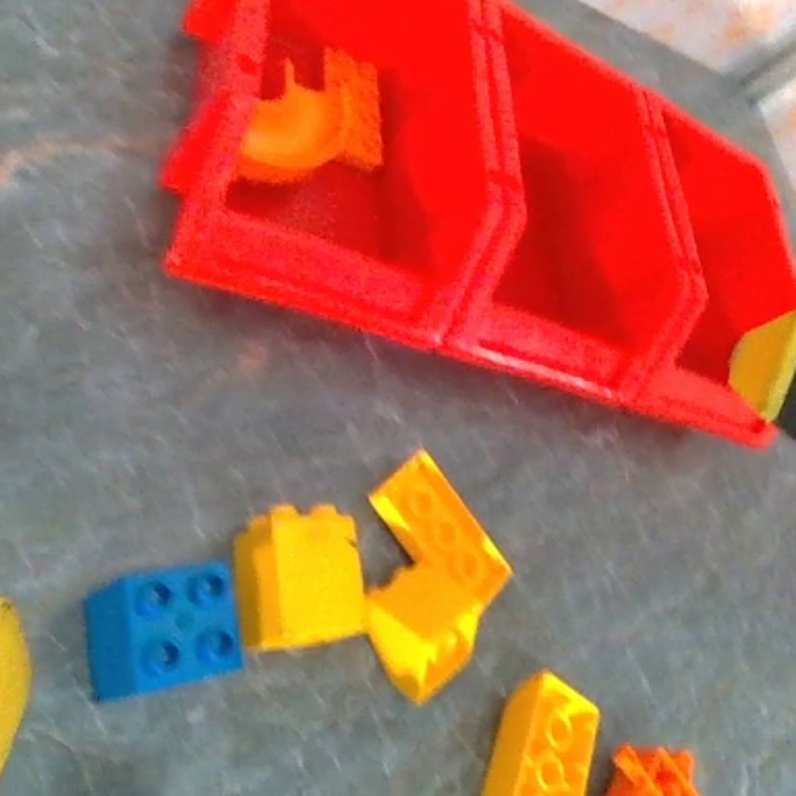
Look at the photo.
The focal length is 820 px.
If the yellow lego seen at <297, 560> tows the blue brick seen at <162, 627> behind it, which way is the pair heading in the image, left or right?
Right.
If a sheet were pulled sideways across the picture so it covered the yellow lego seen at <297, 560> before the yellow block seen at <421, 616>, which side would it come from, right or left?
Left.
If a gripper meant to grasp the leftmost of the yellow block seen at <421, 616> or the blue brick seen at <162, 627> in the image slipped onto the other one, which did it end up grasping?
The yellow block.
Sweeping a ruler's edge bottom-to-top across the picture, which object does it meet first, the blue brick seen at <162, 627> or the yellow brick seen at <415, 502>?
The blue brick.
